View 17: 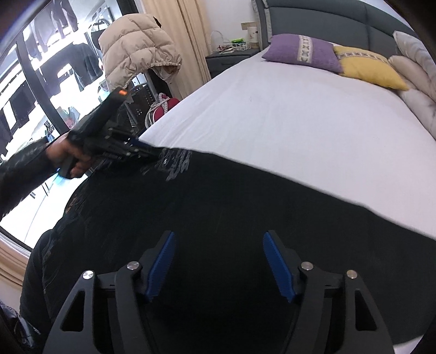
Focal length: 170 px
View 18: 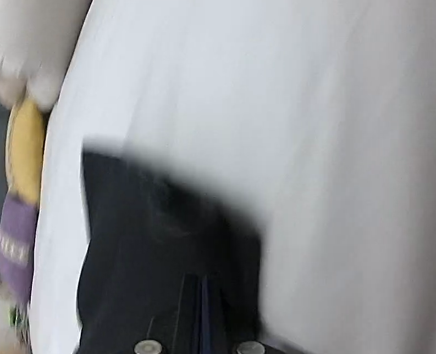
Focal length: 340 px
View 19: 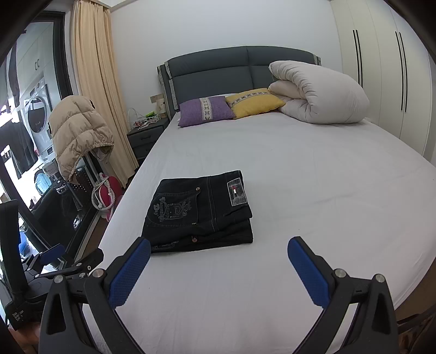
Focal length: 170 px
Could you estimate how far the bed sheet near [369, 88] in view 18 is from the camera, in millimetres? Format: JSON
{"estimate_mm": 86}
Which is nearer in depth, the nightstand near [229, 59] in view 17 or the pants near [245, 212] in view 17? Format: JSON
{"estimate": "pants"}
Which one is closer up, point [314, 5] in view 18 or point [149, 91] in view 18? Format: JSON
{"estimate": "point [314, 5] in view 18"}
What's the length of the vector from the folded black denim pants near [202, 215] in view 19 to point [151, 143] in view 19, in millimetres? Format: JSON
{"estimate_mm": 1577}
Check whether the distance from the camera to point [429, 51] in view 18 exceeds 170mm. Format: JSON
{"estimate": false}
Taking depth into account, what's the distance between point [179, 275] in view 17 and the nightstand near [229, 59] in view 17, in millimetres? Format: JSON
{"estimate_mm": 1583}
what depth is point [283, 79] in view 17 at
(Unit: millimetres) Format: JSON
{"estimate_mm": 462}
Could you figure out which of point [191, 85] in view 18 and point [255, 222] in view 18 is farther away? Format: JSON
{"estimate": "point [191, 85] in view 18"}
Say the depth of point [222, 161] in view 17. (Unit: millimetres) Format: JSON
{"estimate_mm": 242}
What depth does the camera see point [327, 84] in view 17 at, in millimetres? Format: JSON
{"estimate_mm": 413}
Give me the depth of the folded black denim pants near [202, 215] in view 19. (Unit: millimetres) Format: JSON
{"estimate_mm": 382}
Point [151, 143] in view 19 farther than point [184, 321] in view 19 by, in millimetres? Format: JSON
{"estimate_mm": 1483}
